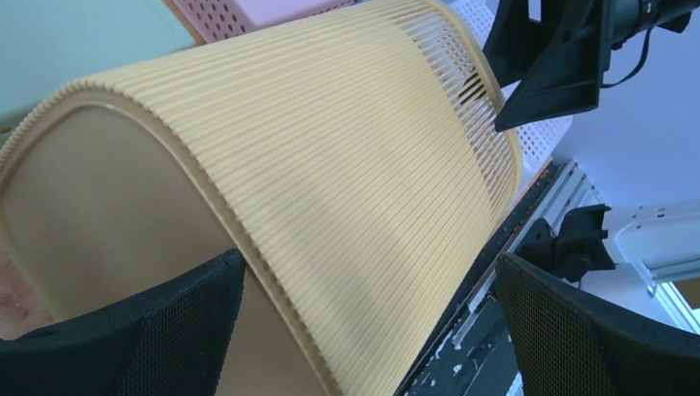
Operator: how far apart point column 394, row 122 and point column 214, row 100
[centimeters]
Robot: 10.8 cm
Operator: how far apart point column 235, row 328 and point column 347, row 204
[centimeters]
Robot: 7.1 cm
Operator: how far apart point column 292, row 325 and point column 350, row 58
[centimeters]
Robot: 15.4 cm
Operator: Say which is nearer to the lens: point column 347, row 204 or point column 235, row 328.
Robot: Point column 235, row 328
